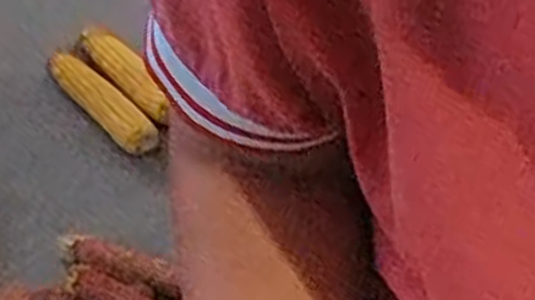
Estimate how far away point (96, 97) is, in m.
1.11
